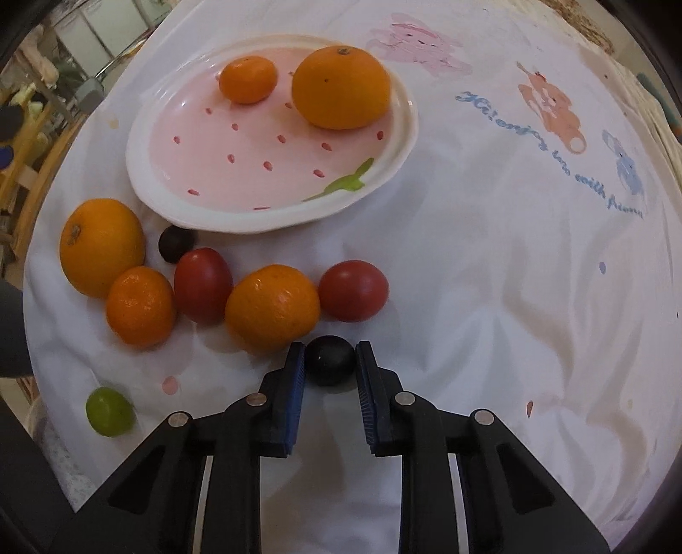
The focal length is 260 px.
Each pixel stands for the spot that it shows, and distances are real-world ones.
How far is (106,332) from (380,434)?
0.533 ft

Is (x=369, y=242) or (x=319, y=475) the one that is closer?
(x=319, y=475)

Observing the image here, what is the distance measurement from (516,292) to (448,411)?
0.08m

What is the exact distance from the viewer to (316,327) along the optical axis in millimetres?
129

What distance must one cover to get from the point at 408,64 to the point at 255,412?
272 millimetres

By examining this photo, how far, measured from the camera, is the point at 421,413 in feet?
0.23

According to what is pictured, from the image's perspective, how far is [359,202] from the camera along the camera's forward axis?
143mm

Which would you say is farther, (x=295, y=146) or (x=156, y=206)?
(x=295, y=146)

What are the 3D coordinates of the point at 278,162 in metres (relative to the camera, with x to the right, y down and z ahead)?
(-0.034, -0.078, 0.155)

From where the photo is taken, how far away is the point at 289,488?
0.316 ft

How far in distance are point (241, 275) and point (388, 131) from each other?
12.6 cm

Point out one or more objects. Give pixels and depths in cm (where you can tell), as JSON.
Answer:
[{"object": "dark grape", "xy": [175, 243], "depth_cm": 12.9}, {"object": "green grape", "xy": [110, 411]}, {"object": "small mandarin", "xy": [248, 80], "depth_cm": 13.8}, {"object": "pink strawberry-pattern plate", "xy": [273, 219], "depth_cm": 12.1}, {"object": "large orange", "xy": [341, 87], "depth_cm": 11.9}]

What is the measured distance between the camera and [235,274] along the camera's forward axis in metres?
0.14

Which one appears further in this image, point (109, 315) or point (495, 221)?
point (495, 221)

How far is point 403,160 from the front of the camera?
5.09 inches

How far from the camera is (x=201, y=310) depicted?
0.12 metres

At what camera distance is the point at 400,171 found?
14.6 cm

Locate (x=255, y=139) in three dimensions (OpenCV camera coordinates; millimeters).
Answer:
(-52, -99, 157)
